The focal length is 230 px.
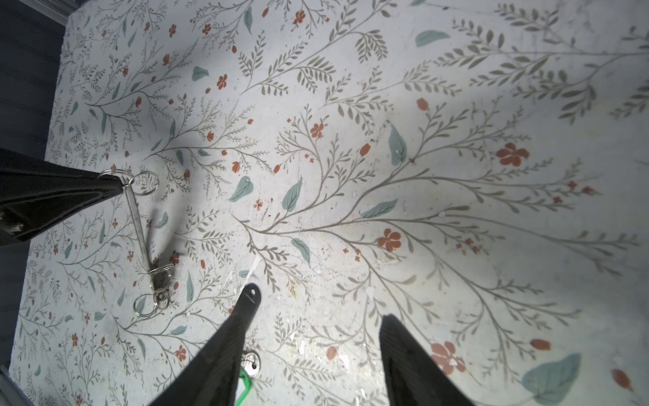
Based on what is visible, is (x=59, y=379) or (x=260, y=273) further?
(x=59, y=379)

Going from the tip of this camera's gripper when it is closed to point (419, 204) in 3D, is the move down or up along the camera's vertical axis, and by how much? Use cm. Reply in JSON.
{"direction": "up", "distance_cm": 4.6}

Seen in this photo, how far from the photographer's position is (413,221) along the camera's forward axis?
0.162 metres

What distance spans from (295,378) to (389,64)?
0.251 metres

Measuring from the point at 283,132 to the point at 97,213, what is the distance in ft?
1.139

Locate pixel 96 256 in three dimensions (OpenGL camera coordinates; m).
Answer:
(-0.327, -0.084, -0.345)

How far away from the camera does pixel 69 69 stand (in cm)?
47.1

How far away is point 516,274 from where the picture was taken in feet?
0.443

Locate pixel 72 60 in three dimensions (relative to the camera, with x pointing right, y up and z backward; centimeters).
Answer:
(-49.6, 26.6, -46.8)

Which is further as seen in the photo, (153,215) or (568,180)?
(153,215)

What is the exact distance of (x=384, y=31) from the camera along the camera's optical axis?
18.5cm

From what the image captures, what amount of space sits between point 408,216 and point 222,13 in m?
0.306

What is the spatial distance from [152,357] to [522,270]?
1.198ft

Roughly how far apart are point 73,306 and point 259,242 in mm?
376

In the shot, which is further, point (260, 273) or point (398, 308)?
point (260, 273)

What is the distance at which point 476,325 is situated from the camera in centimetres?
14.1

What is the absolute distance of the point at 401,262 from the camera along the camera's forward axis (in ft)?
0.534

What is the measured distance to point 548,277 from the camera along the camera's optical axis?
129mm

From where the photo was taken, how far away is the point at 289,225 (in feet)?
0.676

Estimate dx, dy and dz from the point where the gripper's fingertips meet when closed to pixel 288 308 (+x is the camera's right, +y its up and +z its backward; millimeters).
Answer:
(-20, -40, -103)

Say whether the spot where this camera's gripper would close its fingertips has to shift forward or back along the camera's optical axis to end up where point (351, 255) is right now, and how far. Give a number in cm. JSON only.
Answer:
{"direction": "forward", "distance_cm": 8.5}

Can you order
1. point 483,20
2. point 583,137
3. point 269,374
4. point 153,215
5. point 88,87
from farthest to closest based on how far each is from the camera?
1. point 88,87
2. point 153,215
3. point 269,374
4. point 483,20
5. point 583,137

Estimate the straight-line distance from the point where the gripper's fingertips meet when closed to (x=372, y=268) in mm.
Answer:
89

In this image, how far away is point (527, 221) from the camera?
0.135 meters

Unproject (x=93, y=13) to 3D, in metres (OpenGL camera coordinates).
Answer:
(-0.430, 0.339, -0.445)

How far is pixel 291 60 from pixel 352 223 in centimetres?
16.0

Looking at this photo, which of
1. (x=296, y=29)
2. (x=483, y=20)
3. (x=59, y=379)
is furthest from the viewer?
(x=59, y=379)
